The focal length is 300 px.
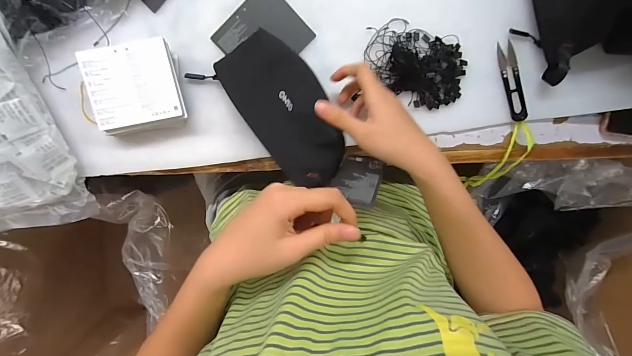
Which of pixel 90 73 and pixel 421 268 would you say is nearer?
pixel 421 268

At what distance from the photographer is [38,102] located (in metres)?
0.356

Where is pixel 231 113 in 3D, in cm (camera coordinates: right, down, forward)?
(-11.1, -8.5, 39.0)

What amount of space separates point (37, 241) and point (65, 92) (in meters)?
0.689

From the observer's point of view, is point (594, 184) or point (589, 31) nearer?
point (589, 31)

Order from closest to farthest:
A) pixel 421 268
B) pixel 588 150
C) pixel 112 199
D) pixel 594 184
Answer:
pixel 421 268 < pixel 588 150 < pixel 112 199 < pixel 594 184

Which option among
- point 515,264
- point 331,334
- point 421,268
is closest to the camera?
point 331,334

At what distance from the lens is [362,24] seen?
377 mm

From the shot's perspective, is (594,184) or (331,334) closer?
(331,334)

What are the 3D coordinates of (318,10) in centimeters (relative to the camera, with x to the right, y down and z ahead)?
(0.4, -21.1, 37.4)

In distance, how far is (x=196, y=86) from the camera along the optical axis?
0.385m

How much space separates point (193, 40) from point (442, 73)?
318mm

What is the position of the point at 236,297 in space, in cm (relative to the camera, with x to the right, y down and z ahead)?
(-8.1, 12.1, 30.2)

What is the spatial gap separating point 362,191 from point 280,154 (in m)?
0.105

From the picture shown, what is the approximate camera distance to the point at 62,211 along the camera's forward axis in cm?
38.4

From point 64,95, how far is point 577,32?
630mm

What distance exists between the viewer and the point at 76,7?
13.77 inches

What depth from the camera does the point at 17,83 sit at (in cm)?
33.8

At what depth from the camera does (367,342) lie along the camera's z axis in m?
0.224

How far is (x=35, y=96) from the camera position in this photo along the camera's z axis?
13.92 inches

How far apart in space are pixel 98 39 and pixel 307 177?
0.314 m

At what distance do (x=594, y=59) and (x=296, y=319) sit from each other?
48.4cm

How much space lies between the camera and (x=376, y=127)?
296 millimetres
